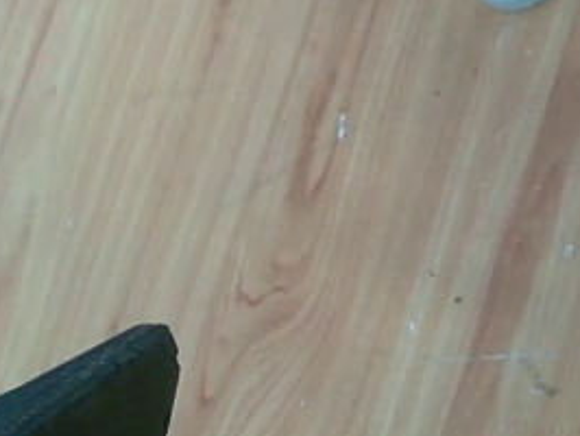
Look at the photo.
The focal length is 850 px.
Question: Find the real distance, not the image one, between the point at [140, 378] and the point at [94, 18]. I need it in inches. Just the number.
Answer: 13

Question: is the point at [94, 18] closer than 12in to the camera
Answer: No

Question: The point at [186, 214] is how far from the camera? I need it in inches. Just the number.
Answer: 14

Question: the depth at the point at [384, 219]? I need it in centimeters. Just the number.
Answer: 28

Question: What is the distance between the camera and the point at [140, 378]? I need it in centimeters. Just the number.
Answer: 14

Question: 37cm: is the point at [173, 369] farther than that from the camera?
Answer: No

